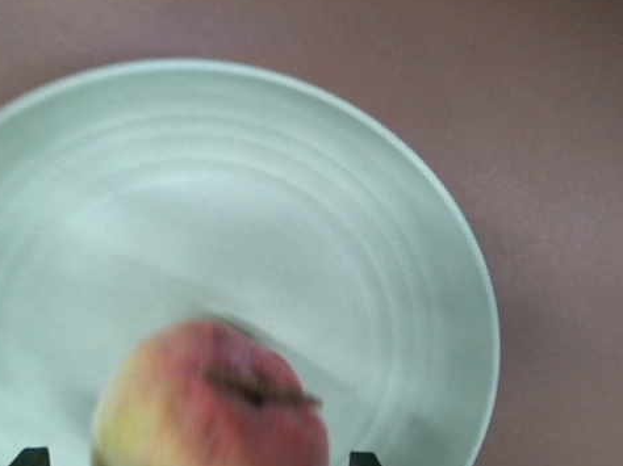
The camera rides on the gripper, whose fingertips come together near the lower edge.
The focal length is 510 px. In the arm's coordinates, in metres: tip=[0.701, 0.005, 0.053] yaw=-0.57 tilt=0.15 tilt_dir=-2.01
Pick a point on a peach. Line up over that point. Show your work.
Peach: pixel (209, 433)
Spot straight below the gripper: (203, 462)
Error right in the picture ≈ 0.002 m
Error up in the picture ≈ 0.017 m
Picture right, in the arm's axes = (cos(yaw), sin(yaw)) = (cos(-0.57), sin(-0.57)) = (0.842, -0.540)
Picture up, in the arm's axes = (-sin(yaw), cos(yaw)) = (0.540, 0.842)
Move = error right × picture right + error up × picture up = 0.002 × (0.842, -0.540) + 0.017 × (0.540, 0.842) = (0.011, 0.013) m
Target = tip + move = (0.701, 0.005) + (0.011, 0.013) = (0.712, 0.018) m
Length of the move = √(0.011² + 0.013²) = 0.017 m
Lined up to begin with (within 0.02 m)? 0.017 < 0.02, so yes
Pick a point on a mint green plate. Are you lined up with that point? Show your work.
Mint green plate: pixel (145, 196)
Spot straight below the gripper: (203, 462)
Error right in the picture ≈ -0.021 m
Error up in the picture ≈ 0.081 m
Picture right, in the arm's axes = (cos(yaw), sin(yaw)) = (cos(-0.57), sin(-0.57)) = (0.842, -0.540)
Picture up, in the arm's axes = (-sin(yaw), cos(yaw)) = (0.540, 0.842)
Move = error right × picture right + error up × picture up = -0.021 × (0.842, -0.540) + 0.081 × (0.540, 0.842) = (0.026, 0.080) m
Target = tip + move = (0.701, 0.005) + (0.026, 0.080) = (0.727, 0.085) m
Length of the move = √(0.026² + 0.080²) = 0.084 m
Lined up (within 0.02 m)? 0.084 ≥ 0.02, so no
